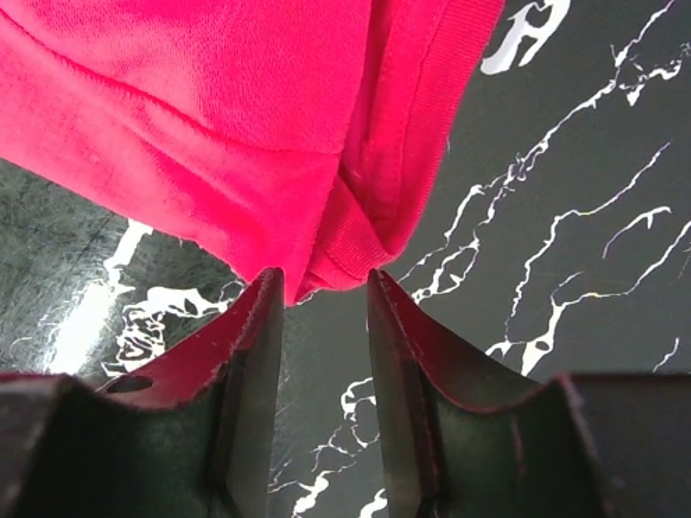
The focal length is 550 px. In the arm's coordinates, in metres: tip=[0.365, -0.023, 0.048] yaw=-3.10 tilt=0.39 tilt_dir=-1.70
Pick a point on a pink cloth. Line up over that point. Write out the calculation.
Pink cloth: at (220, 50)
Spot straight below the gripper: (319, 241)
Gap right in the picture: about -0.024 m
Gap up in the picture: about 0.059 m
Picture right, in the arm's axes = (cos(yaw), sin(yaw)) = (cos(-3.10), sin(-3.10)) = (-0.999, -0.042)
Picture up, in the arm's axes = (-sin(yaw), cos(yaw)) = (0.042, -0.999)
Move = gap right * picture right + gap up * picture up = -0.024 * (-0.999, -0.042) + 0.059 * (0.042, -0.999) = (0.026, -0.058) m
New position = tip + move = (0.365, -0.023) + (0.026, -0.058) = (0.391, -0.081) m
Distance to move = sqrt(0.026^2 + (-0.058)^2) = 0.064 m
Already lined up (within 0.02 m)? 0.064 >= 0.02, so no
